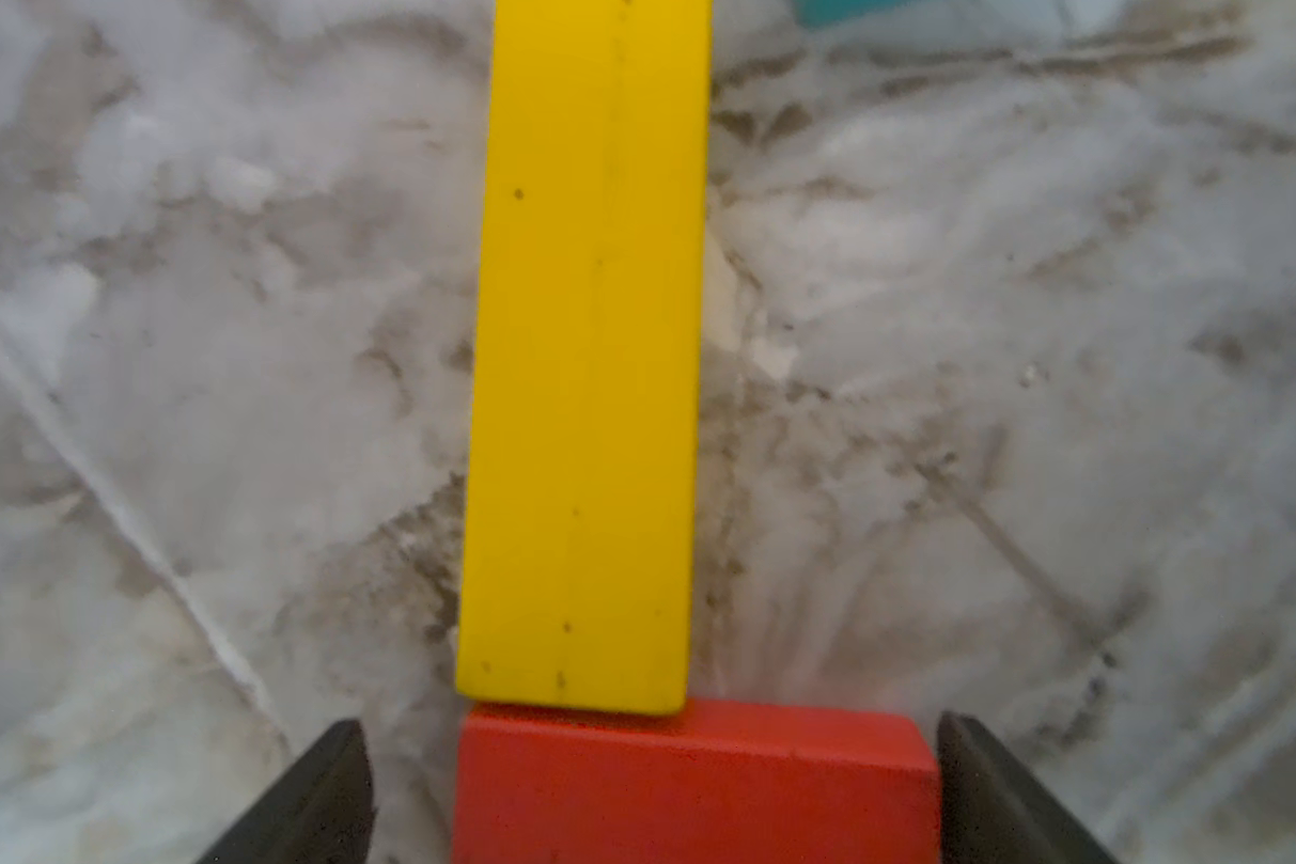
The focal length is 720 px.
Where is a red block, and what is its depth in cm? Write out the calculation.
Location: (709, 848)
Edges: (453, 833), (938, 860)
Size in pixels = √((938 - 453)² + (860 - 833)²) = 486 px
Real size ≈ 5.9 cm
Depth = focal length × real size / size in pixels = 720 × 5.9 / 486 = 8.7 cm
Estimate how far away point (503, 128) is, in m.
0.10
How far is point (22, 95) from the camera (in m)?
0.12
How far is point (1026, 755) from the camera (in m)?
0.10
